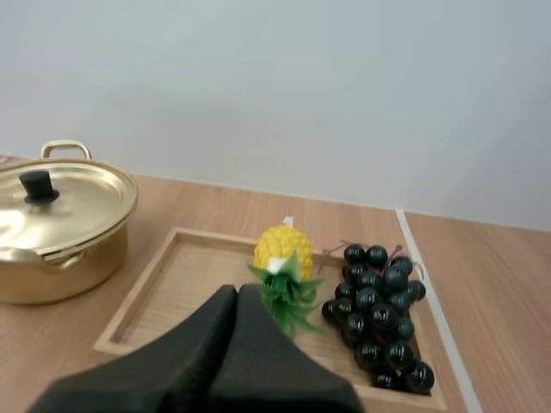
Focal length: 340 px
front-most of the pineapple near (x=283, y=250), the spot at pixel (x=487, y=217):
pineapple near (x=283, y=250)
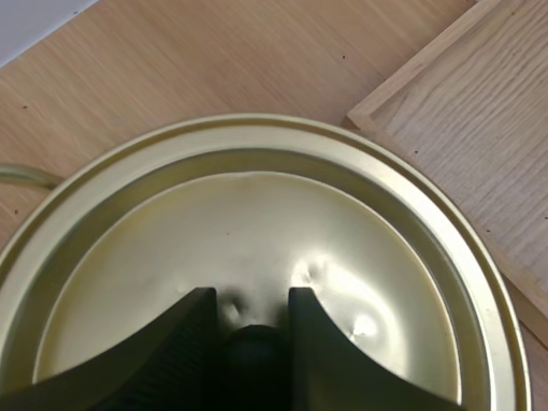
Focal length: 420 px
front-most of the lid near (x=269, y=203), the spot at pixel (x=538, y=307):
lid near (x=269, y=203)
